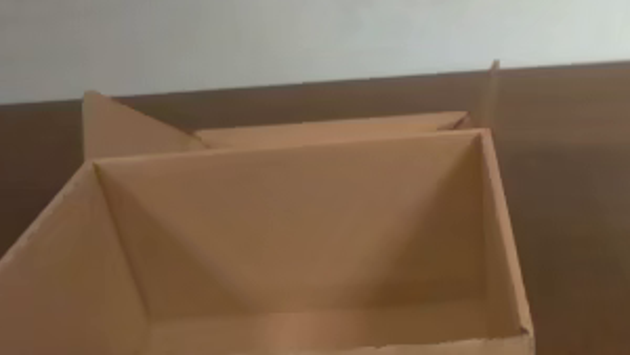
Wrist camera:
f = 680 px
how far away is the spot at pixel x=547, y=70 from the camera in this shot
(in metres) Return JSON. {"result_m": 0.591}
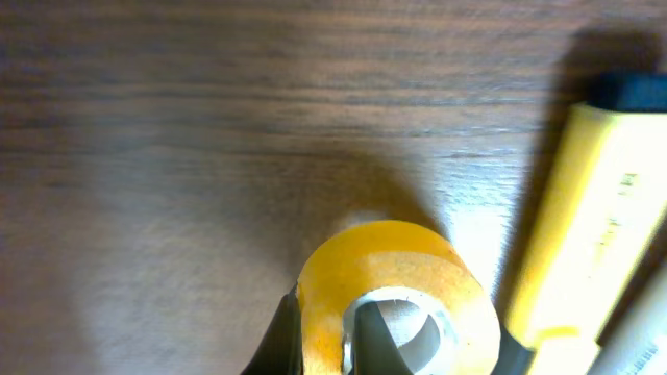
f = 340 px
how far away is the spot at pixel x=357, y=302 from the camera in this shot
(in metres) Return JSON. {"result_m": 0.081}
